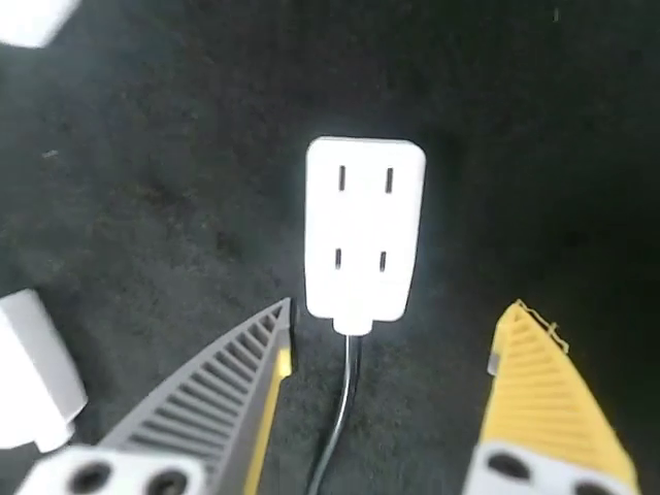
What depth would a depth sensor at the camera report for the spot at pixel (361, 351)?
Answer: Somewhere near 0.159 metres.
Camera distance of the spot at pixel (380, 438)?
Answer: The depth is 0.168 metres.
Find the depth of the spot at pixel (324, 399).
Answer: I'd say 0.167 metres.
how far is it the spot at pixel (361, 351) to the spot at pixel (508, 178)
Answer: Looks like 0.072 metres.
